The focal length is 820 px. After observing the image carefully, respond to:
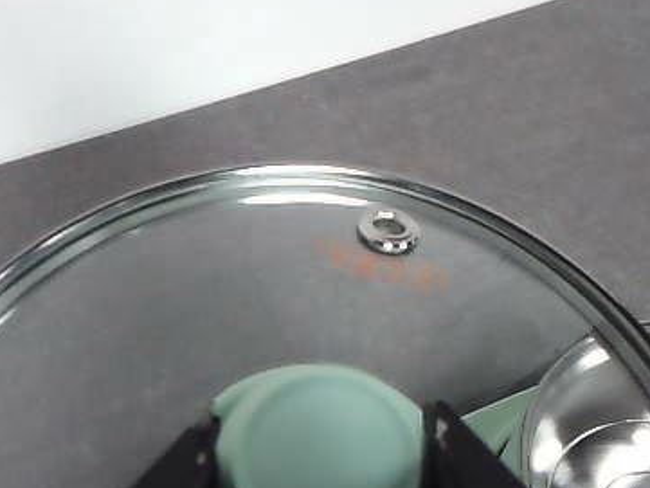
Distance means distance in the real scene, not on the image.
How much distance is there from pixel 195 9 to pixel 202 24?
0.52 inches

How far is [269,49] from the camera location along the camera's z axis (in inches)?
23.99

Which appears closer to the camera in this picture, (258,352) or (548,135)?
(258,352)

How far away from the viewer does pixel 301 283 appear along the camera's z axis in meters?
0.174

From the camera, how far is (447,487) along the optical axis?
0.099 meters

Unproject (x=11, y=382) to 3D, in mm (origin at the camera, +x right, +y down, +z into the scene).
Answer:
(-60, 27, 157)

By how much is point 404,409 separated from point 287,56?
541 millimetres

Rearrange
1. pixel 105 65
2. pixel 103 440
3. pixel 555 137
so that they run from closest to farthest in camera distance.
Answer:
pixel 103 440
pixel 105 65
pixel 555 137

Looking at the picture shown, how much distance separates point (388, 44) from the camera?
664 mm

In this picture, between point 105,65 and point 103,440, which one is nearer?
point 103,440

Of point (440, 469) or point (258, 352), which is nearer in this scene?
point (440, 469)

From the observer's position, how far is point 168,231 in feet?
0.556

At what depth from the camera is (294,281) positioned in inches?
6.84

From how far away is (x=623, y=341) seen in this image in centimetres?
16.6

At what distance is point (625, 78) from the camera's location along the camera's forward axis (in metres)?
0.655

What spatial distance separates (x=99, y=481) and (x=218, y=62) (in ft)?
1.552

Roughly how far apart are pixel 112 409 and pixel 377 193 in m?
0.071

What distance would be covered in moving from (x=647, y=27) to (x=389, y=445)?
674 mm

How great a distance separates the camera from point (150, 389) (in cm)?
16.5

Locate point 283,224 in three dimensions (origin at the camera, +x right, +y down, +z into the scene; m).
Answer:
(-0.009, -0.004, 0.174)

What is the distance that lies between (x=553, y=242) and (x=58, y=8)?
0.356 meters

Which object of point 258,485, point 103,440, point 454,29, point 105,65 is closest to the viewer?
point 258,485

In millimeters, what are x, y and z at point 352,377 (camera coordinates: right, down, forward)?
(4, 18, 112)
